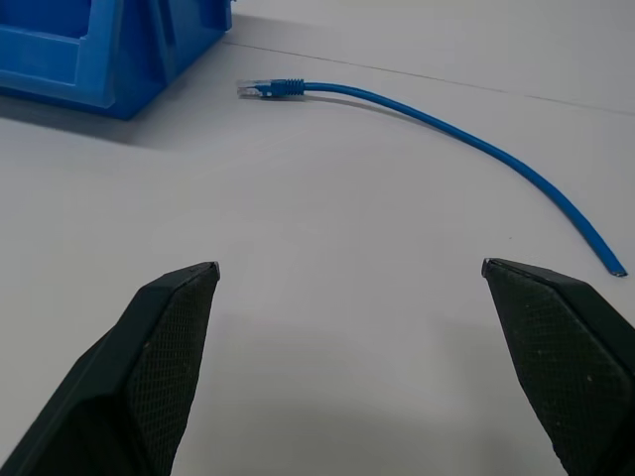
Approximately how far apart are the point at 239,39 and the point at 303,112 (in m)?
0.107

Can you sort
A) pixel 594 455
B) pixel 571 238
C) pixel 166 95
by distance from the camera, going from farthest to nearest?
1. pixel 166 95
2. pixel 571 238
3. pixel 594 455

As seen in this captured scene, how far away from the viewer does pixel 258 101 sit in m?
0.230

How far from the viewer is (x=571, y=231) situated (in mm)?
169

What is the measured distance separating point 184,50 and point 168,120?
54 mm

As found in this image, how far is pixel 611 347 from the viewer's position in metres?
0.060

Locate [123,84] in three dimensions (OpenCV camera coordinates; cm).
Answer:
(-9.6, -7.8, 19.6)

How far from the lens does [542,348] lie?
0.253 feet

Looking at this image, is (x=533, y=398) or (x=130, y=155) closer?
(x=533, y=398)

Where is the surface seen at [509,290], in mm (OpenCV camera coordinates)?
(46, 12, 90)

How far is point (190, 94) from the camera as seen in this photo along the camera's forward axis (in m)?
0.233

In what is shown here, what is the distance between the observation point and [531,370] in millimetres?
81

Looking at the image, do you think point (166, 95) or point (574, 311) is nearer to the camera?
point (574, 311)

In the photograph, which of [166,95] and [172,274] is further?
[166,95]

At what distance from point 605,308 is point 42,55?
0.233 meters

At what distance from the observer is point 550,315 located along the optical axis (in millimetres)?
75

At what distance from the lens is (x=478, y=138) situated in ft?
0.695

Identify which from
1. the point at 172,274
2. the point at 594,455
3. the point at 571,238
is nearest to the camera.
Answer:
the point at 594,455

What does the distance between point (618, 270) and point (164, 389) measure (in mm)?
170

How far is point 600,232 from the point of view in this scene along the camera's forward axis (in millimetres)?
168

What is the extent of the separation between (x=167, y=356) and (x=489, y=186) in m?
0.169

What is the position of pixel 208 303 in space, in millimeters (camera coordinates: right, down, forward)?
(-25, 16, 96)

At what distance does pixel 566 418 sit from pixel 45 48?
236 millimetres
